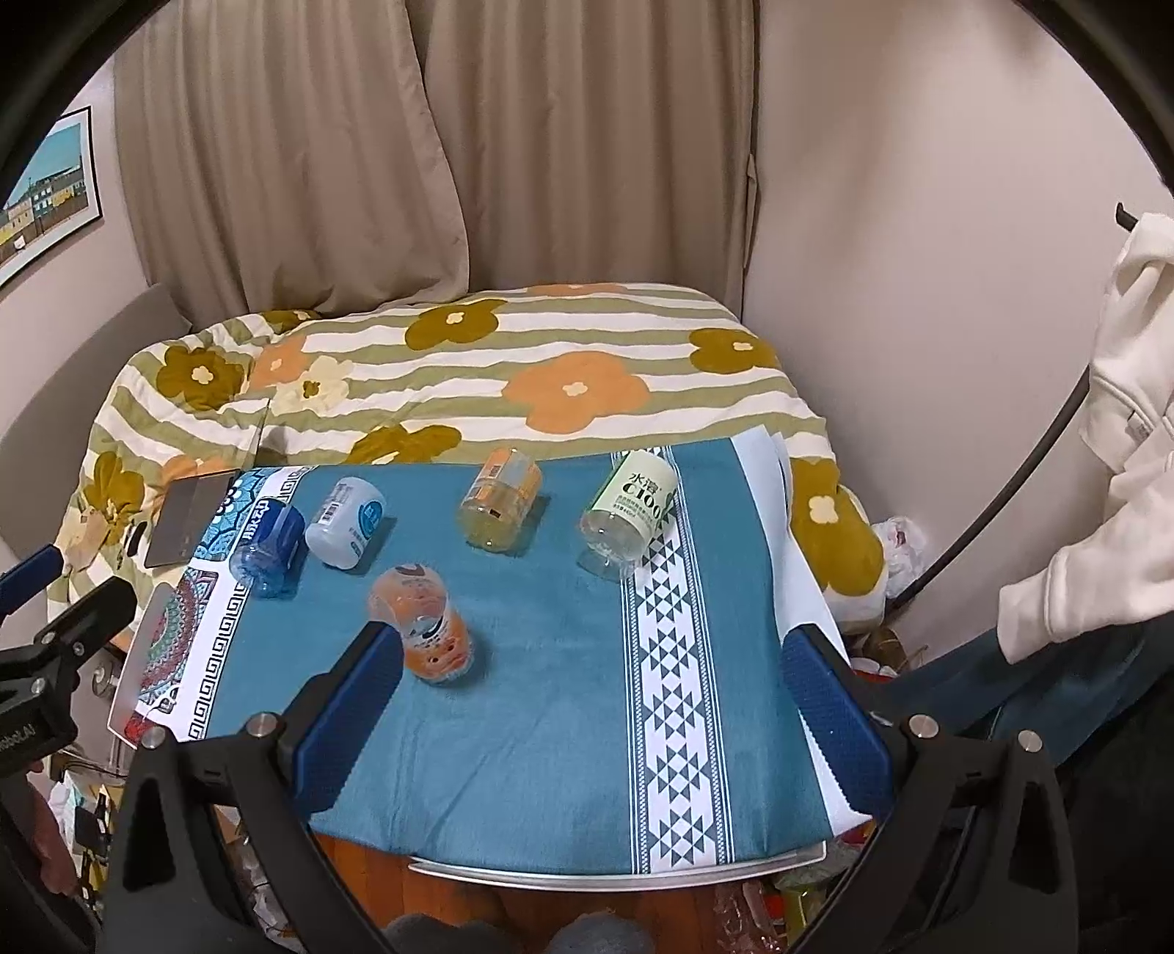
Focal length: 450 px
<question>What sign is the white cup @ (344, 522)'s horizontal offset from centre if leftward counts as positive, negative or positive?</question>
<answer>positive</answer>
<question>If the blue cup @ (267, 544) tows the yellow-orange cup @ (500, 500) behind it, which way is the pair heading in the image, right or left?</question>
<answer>left</answer>
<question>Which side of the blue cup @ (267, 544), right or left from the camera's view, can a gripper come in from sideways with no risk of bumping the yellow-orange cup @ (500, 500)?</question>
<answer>left</answer>
